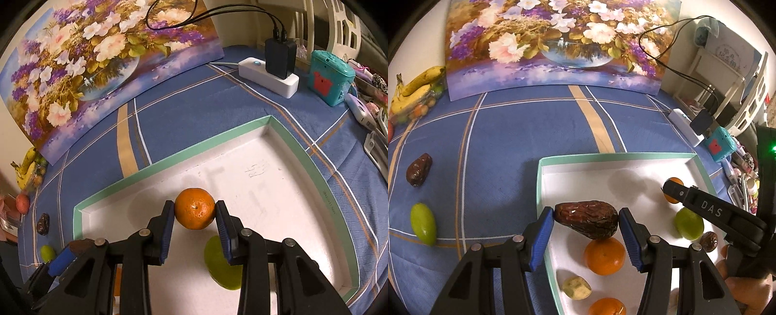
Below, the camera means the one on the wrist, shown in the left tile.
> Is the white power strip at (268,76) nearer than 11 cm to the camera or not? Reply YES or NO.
NO
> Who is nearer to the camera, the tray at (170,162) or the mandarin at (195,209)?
The mandarin
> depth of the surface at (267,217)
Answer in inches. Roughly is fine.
5 in
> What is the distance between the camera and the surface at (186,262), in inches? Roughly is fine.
5 in
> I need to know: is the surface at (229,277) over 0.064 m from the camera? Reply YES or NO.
YES
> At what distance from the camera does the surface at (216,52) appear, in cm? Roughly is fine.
28 cm
